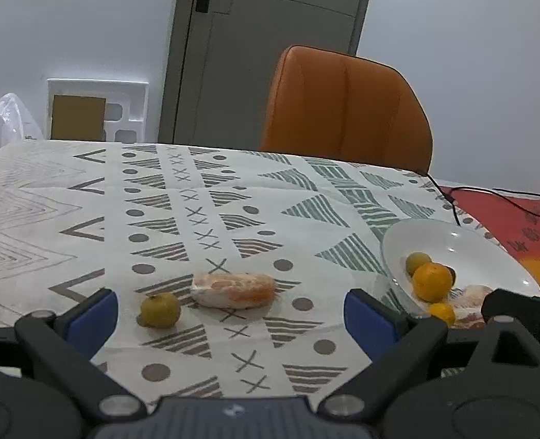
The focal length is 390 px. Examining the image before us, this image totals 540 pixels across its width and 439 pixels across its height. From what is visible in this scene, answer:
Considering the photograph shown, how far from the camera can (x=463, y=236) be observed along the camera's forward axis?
15.97 inches

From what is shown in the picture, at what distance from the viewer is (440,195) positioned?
581mm

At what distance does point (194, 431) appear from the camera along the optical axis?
0.054m

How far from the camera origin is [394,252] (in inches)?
14.05

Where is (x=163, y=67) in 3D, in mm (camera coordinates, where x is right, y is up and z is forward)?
(-450, 653, 1515)

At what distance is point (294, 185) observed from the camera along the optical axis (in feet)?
1.594

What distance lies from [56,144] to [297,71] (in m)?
0.500

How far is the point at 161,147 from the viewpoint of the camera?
1.676 feet

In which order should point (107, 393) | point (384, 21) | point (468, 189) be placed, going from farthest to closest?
point (384, 21) > point (468, 189) > point (107, 393)

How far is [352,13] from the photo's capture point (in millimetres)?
1614

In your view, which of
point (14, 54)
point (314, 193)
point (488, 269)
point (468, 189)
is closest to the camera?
point (488, 269)

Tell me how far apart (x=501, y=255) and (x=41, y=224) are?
0.486 m

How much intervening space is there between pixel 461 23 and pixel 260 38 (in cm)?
87.4

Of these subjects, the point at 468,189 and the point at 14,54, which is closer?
the point at 468,189

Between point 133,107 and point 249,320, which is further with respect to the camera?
point 133,107

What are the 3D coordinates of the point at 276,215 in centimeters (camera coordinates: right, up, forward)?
(0.7, 0.5, 41.9)

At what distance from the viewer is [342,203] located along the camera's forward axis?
0.476 m

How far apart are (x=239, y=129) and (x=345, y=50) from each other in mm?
649

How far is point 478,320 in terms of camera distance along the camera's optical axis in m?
0.300

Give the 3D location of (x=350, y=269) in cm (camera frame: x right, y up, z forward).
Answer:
(7.7, -4.8, 36.1)

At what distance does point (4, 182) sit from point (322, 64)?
27.08 inches

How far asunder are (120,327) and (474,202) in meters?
0.627

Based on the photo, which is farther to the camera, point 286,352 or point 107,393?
point 286,352
